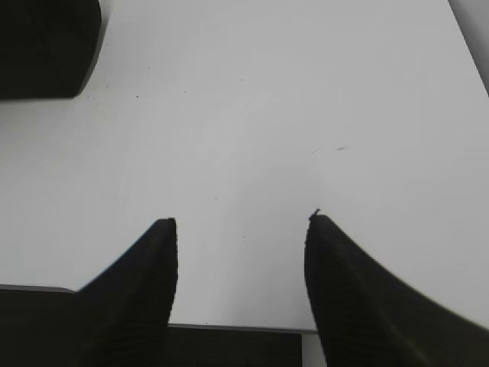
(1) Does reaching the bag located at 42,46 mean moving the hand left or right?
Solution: left
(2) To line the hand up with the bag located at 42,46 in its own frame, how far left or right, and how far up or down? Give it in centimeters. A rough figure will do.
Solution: left by 19 centimeters, up by 3 centimeters
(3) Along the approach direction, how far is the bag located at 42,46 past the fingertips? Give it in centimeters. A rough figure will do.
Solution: 30 centimeters
